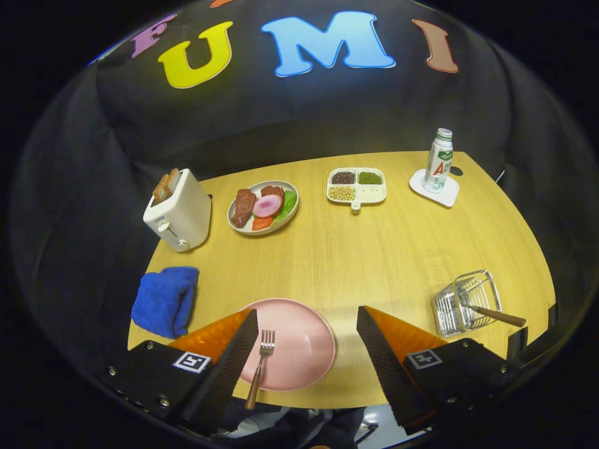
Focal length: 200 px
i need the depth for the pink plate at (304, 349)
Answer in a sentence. It's about 11.2 inches away.
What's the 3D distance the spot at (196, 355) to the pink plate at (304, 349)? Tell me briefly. ~11.3 inches
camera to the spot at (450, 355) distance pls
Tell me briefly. Somewhere near 2.0 inches.
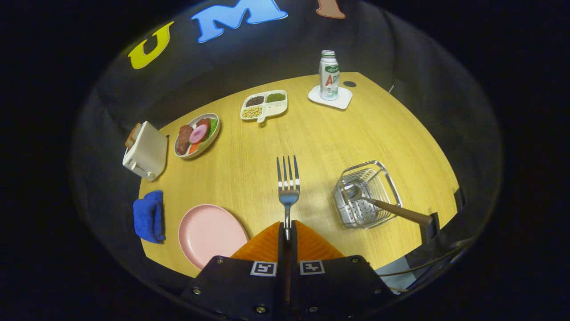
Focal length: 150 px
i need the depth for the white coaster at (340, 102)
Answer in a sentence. It's about 15.9 inches away.
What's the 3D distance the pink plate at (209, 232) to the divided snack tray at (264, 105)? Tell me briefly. ~18.1 inches
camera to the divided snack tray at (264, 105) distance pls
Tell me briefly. Somewhere near 17.7 inches.
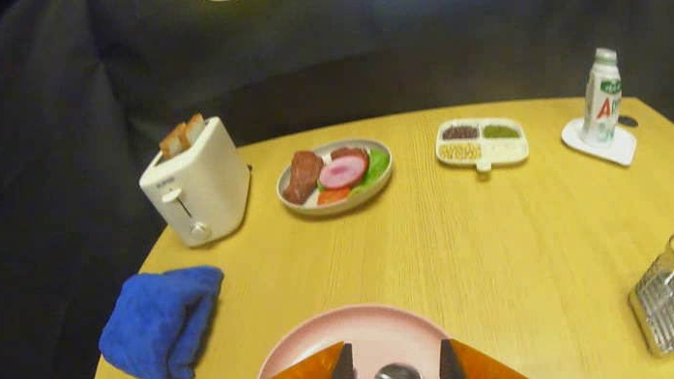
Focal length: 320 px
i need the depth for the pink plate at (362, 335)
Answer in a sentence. It's about 11.1 inches away.
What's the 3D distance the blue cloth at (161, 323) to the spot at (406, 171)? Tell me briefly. ~17.7 inches
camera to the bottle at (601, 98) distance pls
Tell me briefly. Somewhere near 14.2 inches.
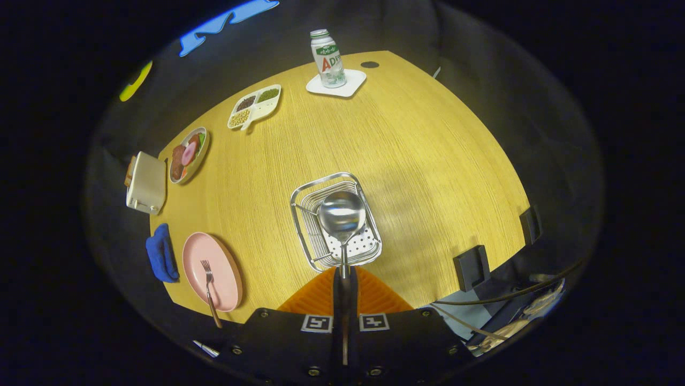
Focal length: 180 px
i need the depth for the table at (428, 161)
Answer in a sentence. It's about 10.8 inches away.
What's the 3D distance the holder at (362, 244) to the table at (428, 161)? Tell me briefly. ~7.6 inches
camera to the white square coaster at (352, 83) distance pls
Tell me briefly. Somewhere near 13.5 inches.
